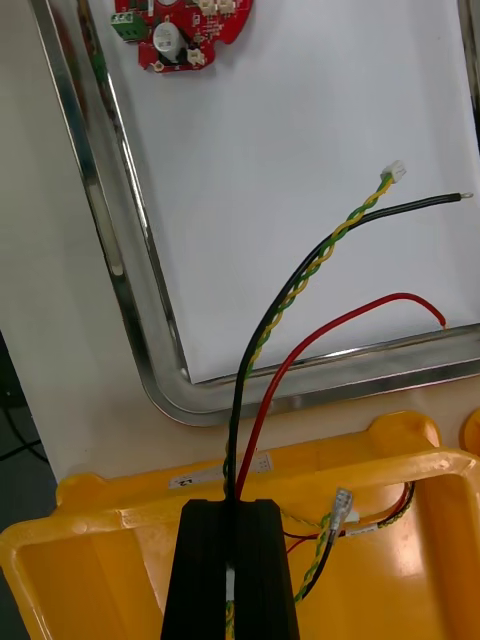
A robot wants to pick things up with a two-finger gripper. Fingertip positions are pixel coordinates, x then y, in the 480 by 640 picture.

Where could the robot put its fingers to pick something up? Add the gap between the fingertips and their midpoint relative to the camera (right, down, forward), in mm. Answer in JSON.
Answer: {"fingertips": [[311, 219], [352, 261]], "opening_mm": 31, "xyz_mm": [52, -42, 207]}

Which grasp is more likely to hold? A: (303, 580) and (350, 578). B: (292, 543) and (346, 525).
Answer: B

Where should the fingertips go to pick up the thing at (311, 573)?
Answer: [[293, 528], [345, 537]]

